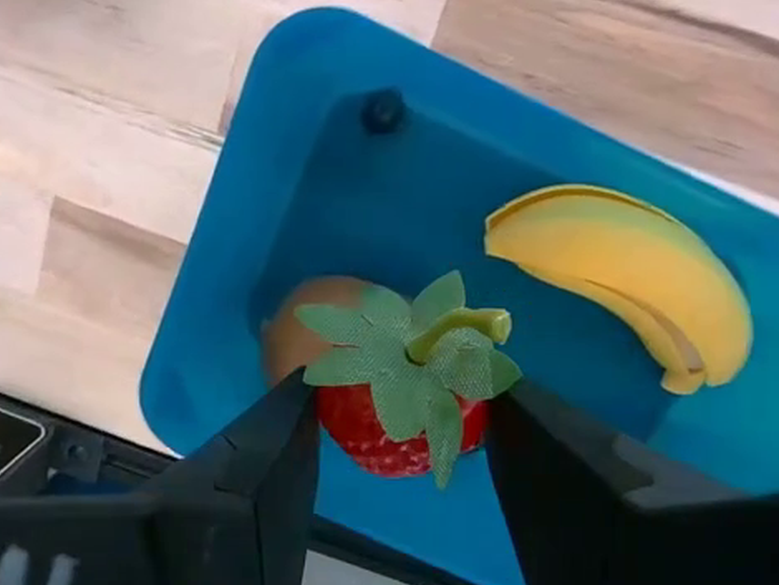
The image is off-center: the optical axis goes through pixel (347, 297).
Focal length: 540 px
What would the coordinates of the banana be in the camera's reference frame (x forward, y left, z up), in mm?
160, -71, 15
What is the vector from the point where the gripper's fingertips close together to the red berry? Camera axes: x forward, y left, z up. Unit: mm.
-16, 4, -10
